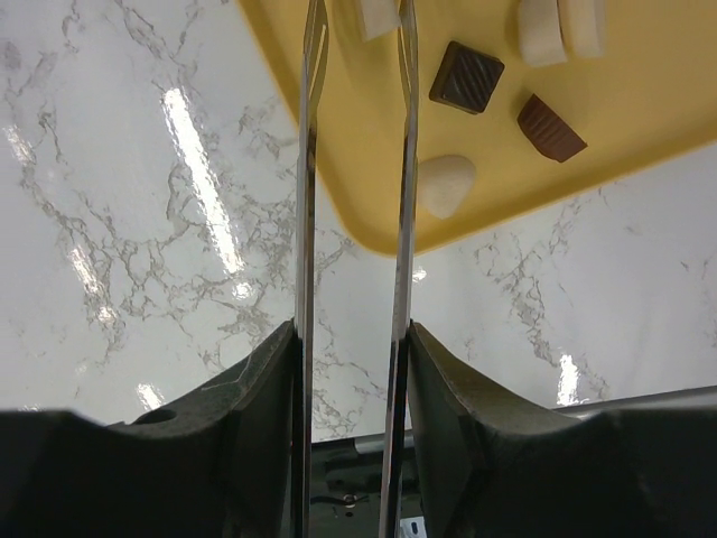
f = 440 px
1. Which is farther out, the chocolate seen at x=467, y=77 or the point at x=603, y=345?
Probably the point at x=603, y=345.
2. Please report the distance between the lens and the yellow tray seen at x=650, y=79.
The camera is 21.1 centimeters from the yellow tray seen at x=650, y=79.
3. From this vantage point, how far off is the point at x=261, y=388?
Close to 8.8 centimeters.
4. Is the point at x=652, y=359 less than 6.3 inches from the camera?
No
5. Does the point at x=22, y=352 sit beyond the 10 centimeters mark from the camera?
Yes
